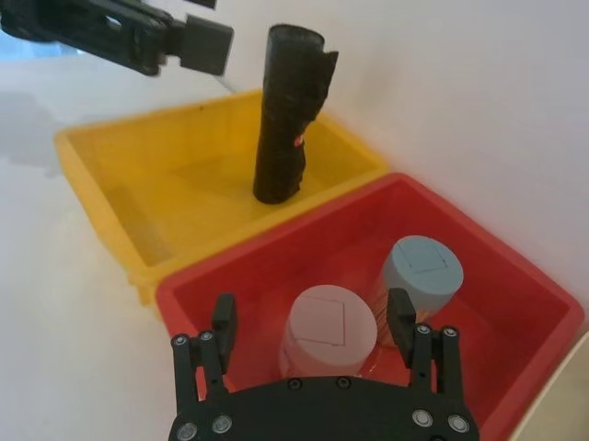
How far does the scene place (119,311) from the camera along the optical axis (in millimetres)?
275

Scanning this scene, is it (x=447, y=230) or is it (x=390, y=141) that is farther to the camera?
(x=390, y=141)

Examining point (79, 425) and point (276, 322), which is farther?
point (276, 322)

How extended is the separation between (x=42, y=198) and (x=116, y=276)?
0.397ft

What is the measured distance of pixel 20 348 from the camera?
246 mm

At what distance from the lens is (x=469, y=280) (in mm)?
313

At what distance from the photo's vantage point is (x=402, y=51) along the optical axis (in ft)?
1.042

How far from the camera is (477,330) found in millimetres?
310

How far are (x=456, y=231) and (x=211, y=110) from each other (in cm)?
26.5

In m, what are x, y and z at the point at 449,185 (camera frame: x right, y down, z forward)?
(0.141, -0.032, 0.330)

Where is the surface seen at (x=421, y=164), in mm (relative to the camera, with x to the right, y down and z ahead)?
(120, -52, 345)

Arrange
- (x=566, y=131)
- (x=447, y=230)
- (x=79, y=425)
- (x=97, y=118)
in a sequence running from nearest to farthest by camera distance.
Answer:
(x=79, y=425) → (x=566, y=131) → (x=447, y=230) → (x=97, y=118)

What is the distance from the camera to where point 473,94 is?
0.285m

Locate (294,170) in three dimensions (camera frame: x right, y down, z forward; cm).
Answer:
(-0.1, -4.8, 35.2)

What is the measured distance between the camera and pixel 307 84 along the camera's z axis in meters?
0.280

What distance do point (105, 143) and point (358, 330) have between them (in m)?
0.274

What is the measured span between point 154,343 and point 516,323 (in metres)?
0.284

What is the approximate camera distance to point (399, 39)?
31.6 cm

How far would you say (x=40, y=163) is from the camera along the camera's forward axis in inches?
14.61

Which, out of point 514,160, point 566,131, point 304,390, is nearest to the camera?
point 304,390

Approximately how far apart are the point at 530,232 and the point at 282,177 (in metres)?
0.218

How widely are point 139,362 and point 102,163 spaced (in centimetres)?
18.8
